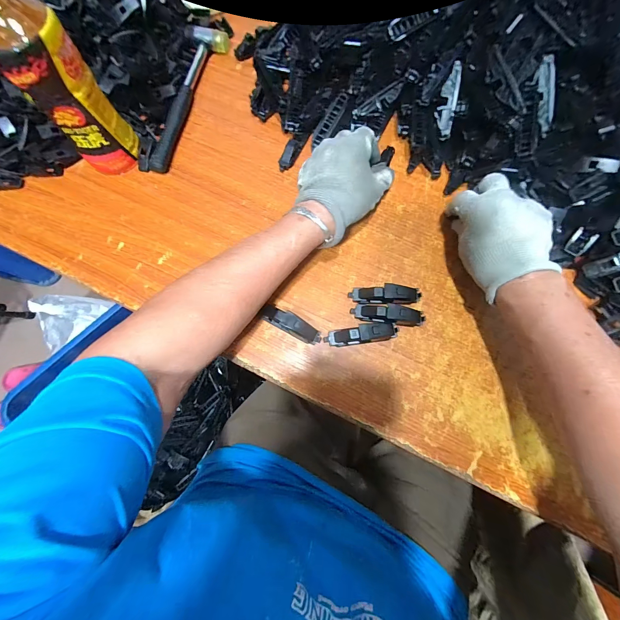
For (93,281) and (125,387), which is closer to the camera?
(125,387)

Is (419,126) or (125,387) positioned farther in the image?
(419,126)

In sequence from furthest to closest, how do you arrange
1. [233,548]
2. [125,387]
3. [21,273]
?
[21,273]
[233,548]
[125,387]

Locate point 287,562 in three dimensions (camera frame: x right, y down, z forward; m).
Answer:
(-0.019, 0.205, 0.239)

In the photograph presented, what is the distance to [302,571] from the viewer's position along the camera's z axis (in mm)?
243

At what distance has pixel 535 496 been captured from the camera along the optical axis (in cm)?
29.2

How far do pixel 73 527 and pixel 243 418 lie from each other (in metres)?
0.298

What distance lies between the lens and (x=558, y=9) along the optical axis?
0.308m

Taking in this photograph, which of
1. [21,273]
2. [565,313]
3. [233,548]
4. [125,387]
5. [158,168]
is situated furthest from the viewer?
[21,273]

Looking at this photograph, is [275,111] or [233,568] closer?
[233,568]

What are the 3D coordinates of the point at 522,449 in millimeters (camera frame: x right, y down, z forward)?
(224, 148, 310)

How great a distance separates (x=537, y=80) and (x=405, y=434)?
42.2cm

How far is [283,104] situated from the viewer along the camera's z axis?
39.5cm

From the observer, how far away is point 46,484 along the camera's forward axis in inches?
5.47

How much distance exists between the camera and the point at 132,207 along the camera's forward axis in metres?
0.381

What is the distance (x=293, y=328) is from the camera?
1.055 feet

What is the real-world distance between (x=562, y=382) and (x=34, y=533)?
33.9cm

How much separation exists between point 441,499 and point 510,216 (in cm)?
38.0

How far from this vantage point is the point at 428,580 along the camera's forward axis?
0.344 metres

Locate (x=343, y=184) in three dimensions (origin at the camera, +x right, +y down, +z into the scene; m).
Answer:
(0.034, -0.127, 0.297)

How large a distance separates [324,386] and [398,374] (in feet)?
0.276

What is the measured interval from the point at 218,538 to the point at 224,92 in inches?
20.96

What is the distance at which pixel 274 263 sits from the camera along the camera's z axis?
0.906ft
